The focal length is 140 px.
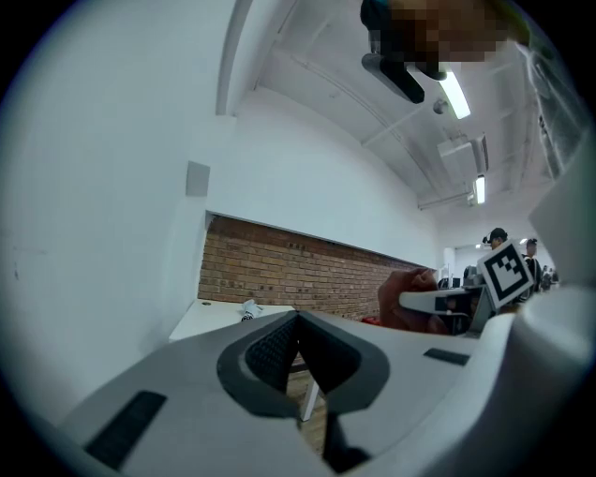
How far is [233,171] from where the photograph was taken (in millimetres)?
1070

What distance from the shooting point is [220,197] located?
1.004 meters

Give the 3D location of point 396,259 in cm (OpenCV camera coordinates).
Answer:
(163.4, 34.0, 207.0)

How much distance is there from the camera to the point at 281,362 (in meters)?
0.080

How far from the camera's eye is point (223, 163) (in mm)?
1036

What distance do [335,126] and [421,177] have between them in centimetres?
224.4

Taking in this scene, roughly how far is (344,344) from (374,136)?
111.58 inches

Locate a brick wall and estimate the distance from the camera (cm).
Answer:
(298, 270), 137.4 cm

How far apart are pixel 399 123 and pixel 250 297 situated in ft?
9.937

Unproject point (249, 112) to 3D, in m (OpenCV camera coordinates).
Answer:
(-0.518, -1.374, 1.201)

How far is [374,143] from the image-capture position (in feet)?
6.756

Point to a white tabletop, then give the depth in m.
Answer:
(228, 320), 0.734 m

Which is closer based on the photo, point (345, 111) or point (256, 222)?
point (256, 222)

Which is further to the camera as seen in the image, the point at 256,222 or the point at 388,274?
the point at 388,274

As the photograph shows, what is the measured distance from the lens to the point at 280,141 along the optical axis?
1319mm

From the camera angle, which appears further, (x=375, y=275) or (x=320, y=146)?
(x=375, y=275)

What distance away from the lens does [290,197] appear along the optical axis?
1.278 meters

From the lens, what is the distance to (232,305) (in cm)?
99.2

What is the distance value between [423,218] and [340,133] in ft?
9.338
